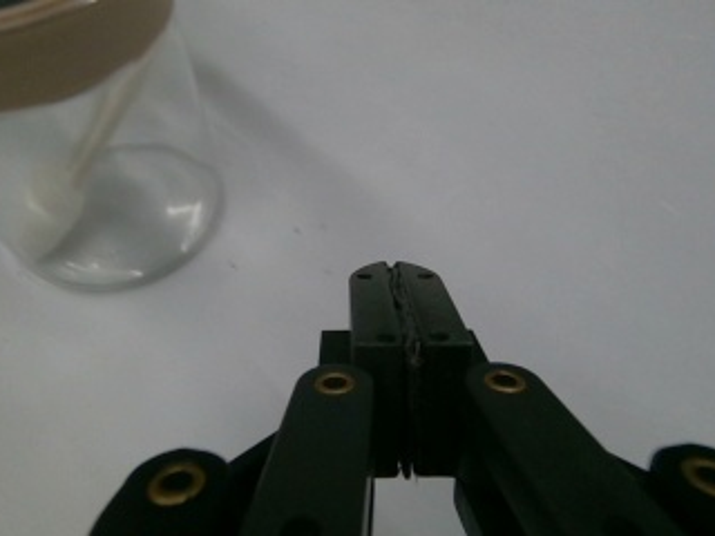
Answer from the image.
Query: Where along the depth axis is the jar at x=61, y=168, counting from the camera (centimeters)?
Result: 19.4 cm
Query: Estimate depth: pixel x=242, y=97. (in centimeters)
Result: 22.6 cm
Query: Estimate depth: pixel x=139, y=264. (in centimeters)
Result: 17.3 cm
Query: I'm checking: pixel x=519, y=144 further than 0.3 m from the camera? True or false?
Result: false
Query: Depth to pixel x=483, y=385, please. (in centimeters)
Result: 6.9 cm
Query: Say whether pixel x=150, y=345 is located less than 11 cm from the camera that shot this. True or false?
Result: false
